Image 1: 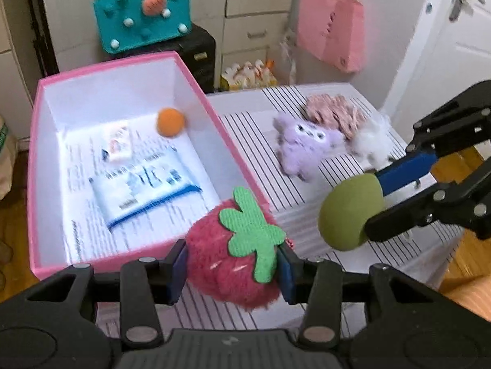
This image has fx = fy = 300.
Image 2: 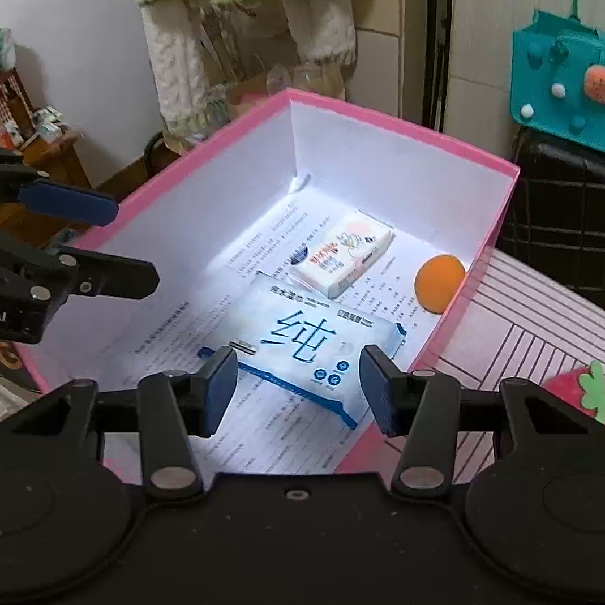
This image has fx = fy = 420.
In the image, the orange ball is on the right.
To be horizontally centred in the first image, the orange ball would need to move right.
